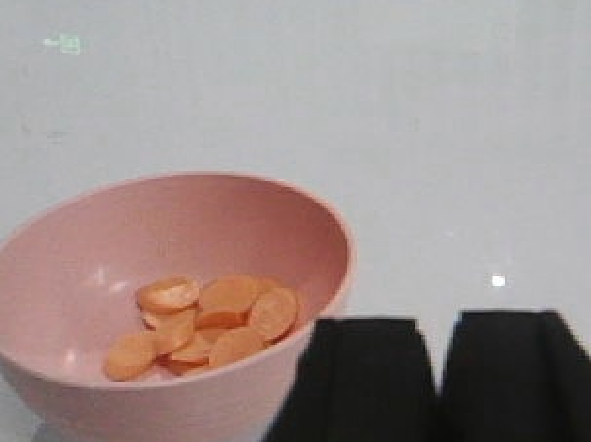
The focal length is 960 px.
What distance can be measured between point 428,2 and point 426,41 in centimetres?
8.8

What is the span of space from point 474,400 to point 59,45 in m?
0.666

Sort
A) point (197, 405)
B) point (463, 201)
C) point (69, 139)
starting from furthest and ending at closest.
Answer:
point (69, 139) > point (463, 201) > point (197, 405)

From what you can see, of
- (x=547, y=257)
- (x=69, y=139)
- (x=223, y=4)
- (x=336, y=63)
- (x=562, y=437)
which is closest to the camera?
(x=562, y=437)

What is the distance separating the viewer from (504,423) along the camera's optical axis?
8.9 centimetres

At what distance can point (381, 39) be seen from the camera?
2.298 feet

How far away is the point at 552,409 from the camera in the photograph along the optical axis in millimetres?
90

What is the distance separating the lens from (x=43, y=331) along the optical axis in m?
0.390

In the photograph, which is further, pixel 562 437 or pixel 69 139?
pixel 69 139

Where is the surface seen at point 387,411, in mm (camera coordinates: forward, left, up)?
(92, -9, -18)

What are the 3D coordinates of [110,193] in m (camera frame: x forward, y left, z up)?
(0.417, 0.077, 0.012)

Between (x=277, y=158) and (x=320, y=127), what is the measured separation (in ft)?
0.148

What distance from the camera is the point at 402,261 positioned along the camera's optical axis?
0.458 m

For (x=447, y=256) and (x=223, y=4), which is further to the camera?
(x=223, y=4)

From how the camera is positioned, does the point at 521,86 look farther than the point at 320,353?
Yes

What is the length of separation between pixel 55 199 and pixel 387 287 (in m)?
0.192

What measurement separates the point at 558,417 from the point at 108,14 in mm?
723

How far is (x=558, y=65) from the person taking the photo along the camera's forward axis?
25.52 inches

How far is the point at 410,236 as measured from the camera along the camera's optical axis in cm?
47.7

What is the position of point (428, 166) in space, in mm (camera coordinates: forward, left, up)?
(535, -74, 30)

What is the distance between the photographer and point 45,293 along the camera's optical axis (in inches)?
15.60

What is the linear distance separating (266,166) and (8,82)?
218 mm

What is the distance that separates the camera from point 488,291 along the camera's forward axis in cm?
43.4
